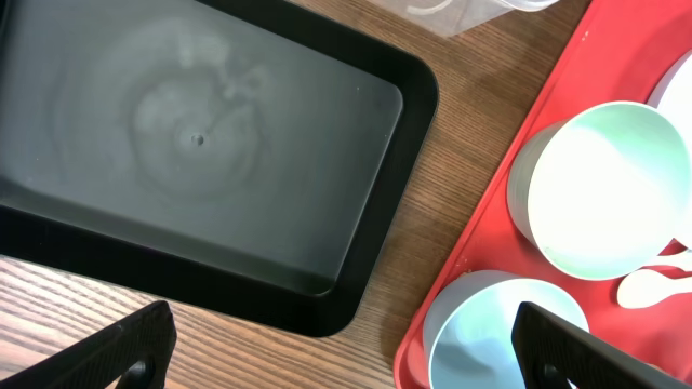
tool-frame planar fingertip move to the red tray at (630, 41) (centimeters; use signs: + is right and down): [21, -6]
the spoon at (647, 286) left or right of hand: right
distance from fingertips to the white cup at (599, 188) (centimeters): 27
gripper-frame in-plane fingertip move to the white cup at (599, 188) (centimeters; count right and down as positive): [20, 4]
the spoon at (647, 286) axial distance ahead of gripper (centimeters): 16
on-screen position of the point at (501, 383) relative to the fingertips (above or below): below
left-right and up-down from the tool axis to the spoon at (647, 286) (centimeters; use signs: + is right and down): [25, 13]
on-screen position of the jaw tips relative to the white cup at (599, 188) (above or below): below
